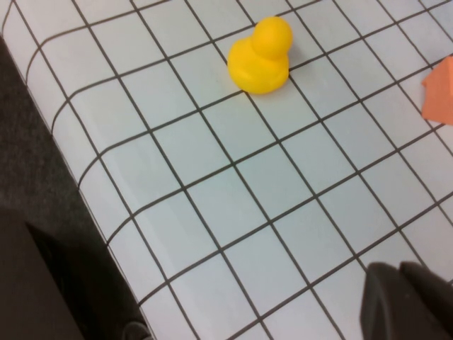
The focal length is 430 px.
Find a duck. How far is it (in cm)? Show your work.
Pixel: (260, 53)
Opposite edges: (259, 22), (259, 93)
Size in the image = 93 - 22 = 71 px
True size: about 4.9 cm
Distance = focal length * true size / size in the image = 430 * 4.9 / 71 = 29.7 cm
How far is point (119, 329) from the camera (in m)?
0.682
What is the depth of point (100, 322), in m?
0.680
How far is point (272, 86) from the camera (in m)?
0.312
